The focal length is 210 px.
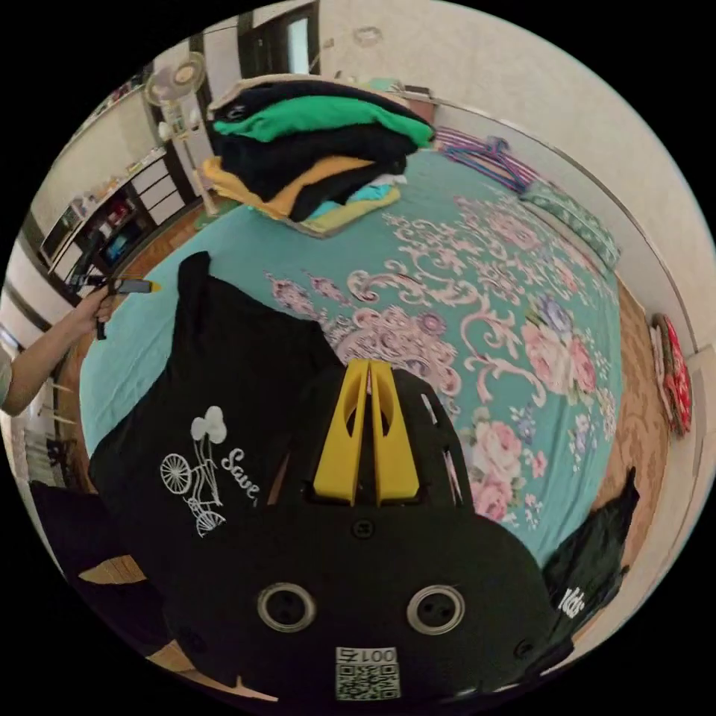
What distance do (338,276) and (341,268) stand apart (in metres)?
0.024

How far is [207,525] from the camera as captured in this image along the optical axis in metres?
0.221

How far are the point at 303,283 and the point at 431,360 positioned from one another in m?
0.292

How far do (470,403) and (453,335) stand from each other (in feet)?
0.421

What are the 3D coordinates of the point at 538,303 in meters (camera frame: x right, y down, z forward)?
(0.466, -0.160, 0.417)

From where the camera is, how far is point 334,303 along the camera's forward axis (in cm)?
38.5

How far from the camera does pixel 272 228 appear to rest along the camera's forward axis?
0.480m

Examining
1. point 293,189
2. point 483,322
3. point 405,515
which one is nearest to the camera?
point 405,515

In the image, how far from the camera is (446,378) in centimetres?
33.6

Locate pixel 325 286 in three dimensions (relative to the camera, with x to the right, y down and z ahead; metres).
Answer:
(-0.072, -0.158, 0.401)

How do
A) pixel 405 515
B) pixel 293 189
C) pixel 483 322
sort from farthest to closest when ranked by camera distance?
1. pixel 483 322
2. pixel 293 189
3. pixel 405 515

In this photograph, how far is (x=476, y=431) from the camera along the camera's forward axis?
30.5 cm

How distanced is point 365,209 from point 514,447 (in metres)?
0.653

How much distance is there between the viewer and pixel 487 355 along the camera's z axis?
0.356m

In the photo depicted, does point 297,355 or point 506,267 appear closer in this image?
point 297,355

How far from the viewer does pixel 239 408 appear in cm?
29.9

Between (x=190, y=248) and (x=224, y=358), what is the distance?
461mm

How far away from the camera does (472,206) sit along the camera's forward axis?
0.578 meters

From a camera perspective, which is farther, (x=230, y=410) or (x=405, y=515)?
(x=230, y=410)

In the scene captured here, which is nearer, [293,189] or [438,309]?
[293,189]

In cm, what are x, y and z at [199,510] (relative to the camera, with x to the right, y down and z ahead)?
(-26.3, 23.7, 22.8)

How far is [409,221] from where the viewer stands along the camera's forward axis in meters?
0.503

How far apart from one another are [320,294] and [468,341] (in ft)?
0.982
